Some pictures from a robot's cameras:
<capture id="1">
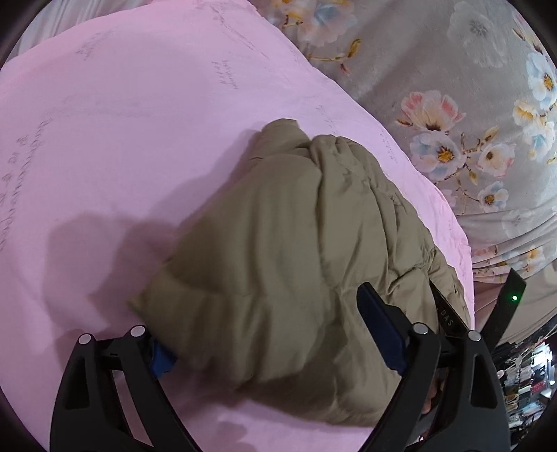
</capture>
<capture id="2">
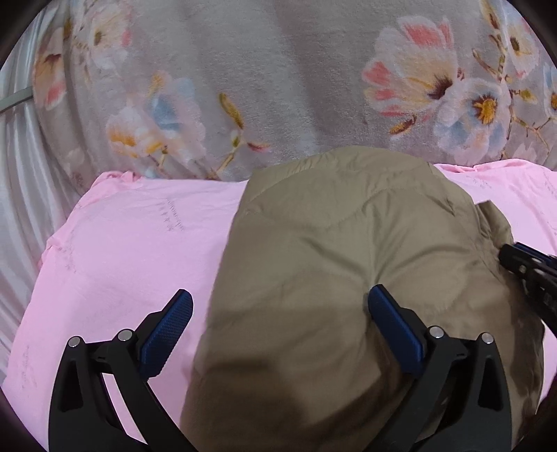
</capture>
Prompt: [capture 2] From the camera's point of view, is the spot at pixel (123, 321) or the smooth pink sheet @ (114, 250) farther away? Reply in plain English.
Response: The smooth pink sheet @ (114, 250) is further away.

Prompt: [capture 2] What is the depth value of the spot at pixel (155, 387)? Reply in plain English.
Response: 127 mm, roughly.

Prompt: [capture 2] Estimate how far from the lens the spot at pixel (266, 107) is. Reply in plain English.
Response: Around 295 mm.

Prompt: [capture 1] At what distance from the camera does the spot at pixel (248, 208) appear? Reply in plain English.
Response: It's 99 mm away.

